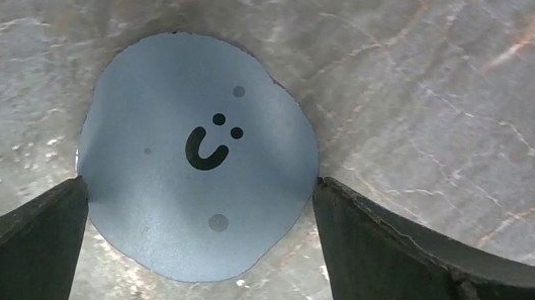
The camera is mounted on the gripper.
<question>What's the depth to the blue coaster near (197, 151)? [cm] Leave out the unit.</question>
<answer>14.8</answer>
